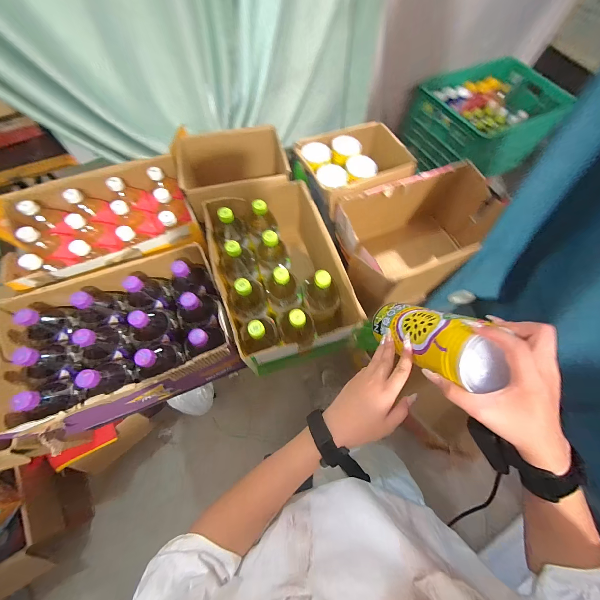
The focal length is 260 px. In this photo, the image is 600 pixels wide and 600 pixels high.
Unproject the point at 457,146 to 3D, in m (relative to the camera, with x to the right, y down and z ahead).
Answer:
(0.676, -0.658, 1.100)

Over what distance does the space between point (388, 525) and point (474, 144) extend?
1.37 m

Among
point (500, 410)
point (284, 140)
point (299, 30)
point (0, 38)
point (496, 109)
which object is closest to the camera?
point (500, 410)

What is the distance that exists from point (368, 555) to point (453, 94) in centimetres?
165.0

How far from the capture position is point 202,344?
0.49 metres

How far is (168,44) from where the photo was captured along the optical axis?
67.8 cm

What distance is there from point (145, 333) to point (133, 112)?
2.218 feet

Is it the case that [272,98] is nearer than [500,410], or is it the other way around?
[500,410]

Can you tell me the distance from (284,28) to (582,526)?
3.956 ft

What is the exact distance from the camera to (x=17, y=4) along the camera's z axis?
1.690ft

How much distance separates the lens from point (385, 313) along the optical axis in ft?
1.40

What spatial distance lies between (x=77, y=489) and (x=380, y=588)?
136.8cm

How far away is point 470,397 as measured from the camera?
0.26 m

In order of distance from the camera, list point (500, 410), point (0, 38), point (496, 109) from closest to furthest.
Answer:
point (500, 410) < point (0, 38) < point (496, 109)

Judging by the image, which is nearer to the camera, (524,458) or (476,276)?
(524,458)

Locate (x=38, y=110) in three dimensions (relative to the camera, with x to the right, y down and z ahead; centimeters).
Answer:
(-65.1, -47.1, 64.0)

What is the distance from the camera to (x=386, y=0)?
837 millimetres

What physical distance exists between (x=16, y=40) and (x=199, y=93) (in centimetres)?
38.1

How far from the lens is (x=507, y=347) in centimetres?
24.2

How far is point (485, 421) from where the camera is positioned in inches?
10.26

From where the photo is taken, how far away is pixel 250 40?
30.35 inches

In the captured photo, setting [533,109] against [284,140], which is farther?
[533,109]

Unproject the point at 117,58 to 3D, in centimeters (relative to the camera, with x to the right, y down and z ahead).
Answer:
(-47.2, -62.3, 66.3)
